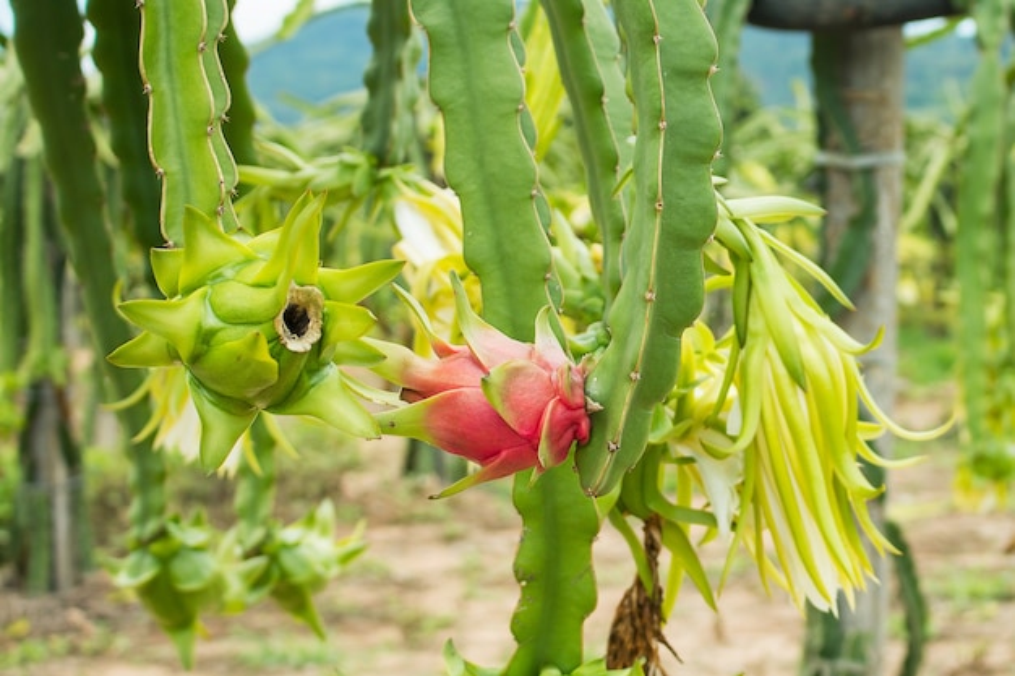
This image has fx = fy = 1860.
### Could you tell me whether the wilted flower seen at [798, 419] would fit into a gap 300 mm wide?
Yep.

### width of the pink dragon fruit seen at [488, 396] (millimetres)? Reply in plain English.
The pink dragon fruit seen at [488, 396] is roughly 95 mm across.

### Estimate depth: the wilted flower seen at [798, 419]. (Unit: millimetres) Reply in plain English.
From the look of it, the wilted flower seen at [798, 419] is 1087 mm from the camera.

